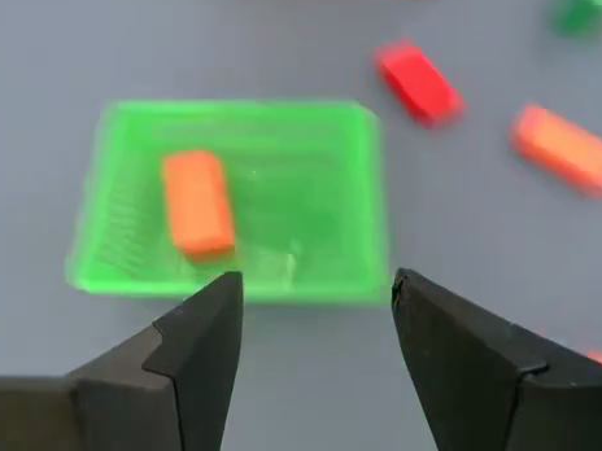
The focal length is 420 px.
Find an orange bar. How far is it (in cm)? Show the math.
Position in the image: (197, 201)
Endpoints: (188, 150), (206, 256)
Apparent size = sqrt((206 - 188)**2 + (256 - 150)**2) = 108 px
Real size ~ 6.5 cm
Distance = focal length * real size / apparent size = 420 * 6.5 / 108 = 25.3 cm
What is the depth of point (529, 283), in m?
0.258
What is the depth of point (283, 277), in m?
0.259
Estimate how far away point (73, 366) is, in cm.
24.3
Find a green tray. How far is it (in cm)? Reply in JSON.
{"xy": [354, 206], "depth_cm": 24.3}
